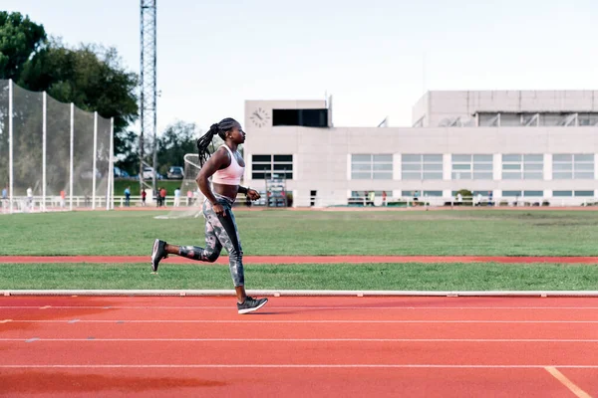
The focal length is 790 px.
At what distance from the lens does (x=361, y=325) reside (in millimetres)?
8430

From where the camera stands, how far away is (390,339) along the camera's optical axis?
24.8 feet

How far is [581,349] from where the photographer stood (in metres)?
7.09

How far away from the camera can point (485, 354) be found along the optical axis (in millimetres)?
6855

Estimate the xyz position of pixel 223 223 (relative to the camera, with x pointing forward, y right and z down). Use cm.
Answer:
(864, -82, 27)

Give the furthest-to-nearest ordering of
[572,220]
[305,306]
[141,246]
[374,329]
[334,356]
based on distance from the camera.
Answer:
[572,220]
[141,246]
[305,306]
[374,329]
[334,356]

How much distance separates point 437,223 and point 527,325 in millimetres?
29908

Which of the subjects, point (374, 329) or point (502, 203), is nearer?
point (374, 329)

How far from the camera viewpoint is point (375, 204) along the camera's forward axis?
76375mm

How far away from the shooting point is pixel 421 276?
14.0m

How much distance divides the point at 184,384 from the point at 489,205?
72.8 metres

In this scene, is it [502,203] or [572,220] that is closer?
[572,220]

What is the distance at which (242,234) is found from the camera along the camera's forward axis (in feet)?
93.1

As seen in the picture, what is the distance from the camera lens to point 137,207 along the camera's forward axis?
66.6 meters

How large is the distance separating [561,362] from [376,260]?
11060 mm

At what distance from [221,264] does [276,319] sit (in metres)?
7.90

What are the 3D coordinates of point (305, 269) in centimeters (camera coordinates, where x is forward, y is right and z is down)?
(1514, 12, 135)

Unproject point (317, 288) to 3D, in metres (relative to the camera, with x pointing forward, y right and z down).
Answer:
(12.06, 0.28, 1.36)

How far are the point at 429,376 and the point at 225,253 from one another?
46.7 ft

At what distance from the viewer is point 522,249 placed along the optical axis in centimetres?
2120

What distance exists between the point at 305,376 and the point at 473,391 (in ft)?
4.15

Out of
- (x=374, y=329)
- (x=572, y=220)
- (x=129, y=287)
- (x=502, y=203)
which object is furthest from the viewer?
(x=502, y=203)
